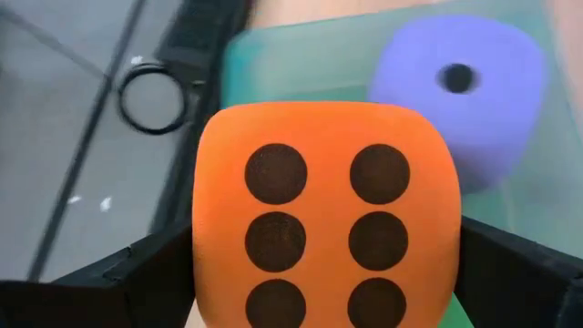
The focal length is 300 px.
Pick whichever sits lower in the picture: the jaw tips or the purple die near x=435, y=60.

In the picture, the jaw tips appear lower than the purple die near x=435, y=60.

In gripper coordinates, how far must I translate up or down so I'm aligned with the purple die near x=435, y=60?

Move 5.5 cm up.

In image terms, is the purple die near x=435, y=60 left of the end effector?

No

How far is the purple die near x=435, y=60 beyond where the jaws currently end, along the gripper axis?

5.4 cm more.

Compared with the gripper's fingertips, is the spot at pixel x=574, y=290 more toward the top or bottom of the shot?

The spot at pixel x=574, y=290 is closer to the bottom edge than the gripper's fingertips.

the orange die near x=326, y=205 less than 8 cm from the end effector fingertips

Yes

